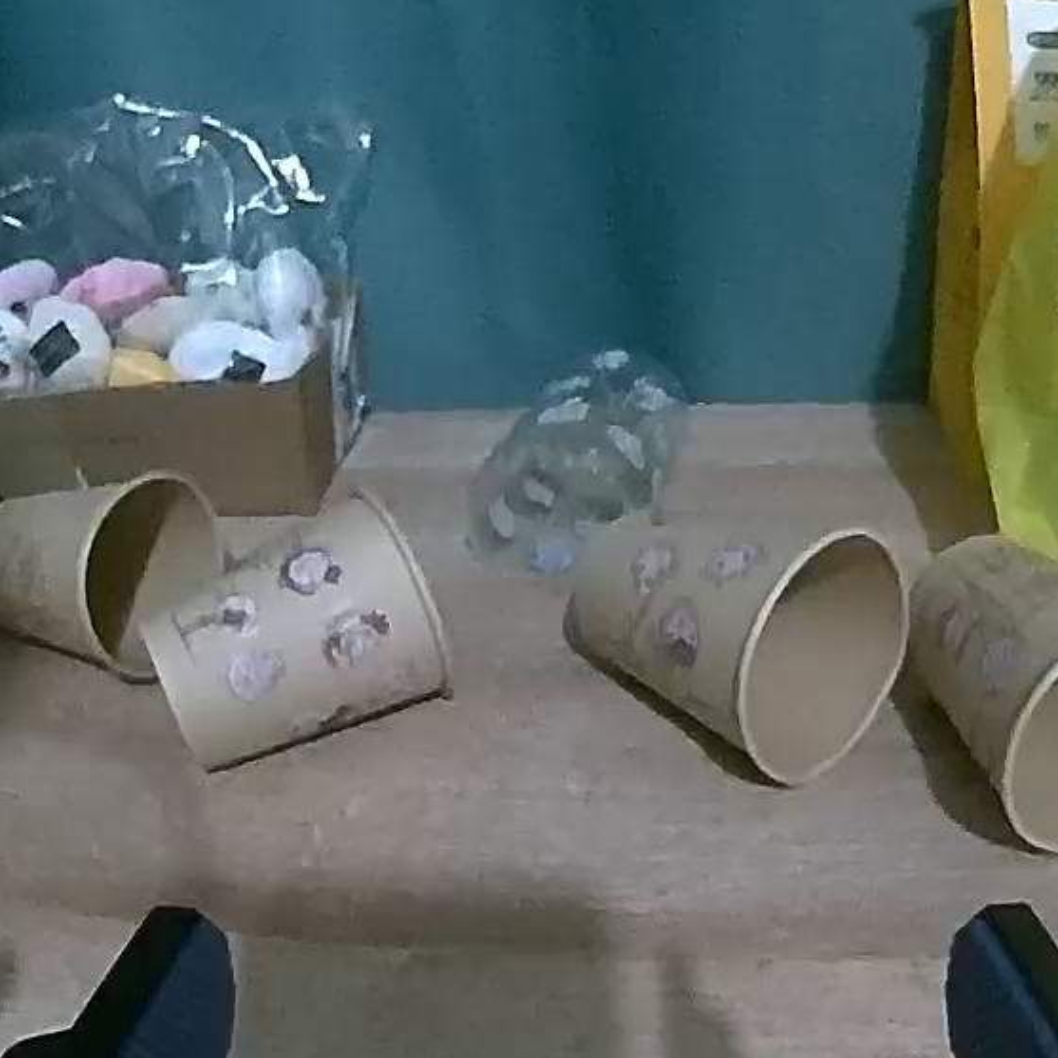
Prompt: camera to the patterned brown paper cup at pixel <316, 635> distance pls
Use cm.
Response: 33.0 centimetres

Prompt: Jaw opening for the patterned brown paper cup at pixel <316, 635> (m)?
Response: 0.058 metres

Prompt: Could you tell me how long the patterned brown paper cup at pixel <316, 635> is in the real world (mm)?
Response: 83 millimetres

